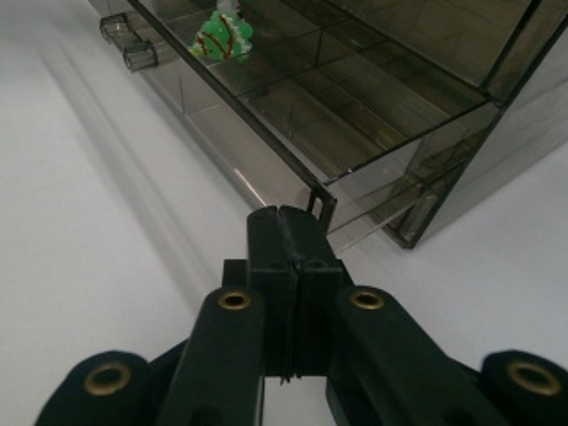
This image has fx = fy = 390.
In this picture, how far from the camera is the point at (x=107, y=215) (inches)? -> approximately 6.3 in
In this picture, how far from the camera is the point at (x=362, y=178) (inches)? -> approximately 3.6 in
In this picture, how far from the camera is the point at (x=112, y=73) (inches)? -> approximately 8.7 in
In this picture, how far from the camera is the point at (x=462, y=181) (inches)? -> approximately 5.4 in
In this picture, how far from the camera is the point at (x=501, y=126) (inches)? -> approximately 4.6 in
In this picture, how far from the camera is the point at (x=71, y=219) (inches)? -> approximately 6.2 in
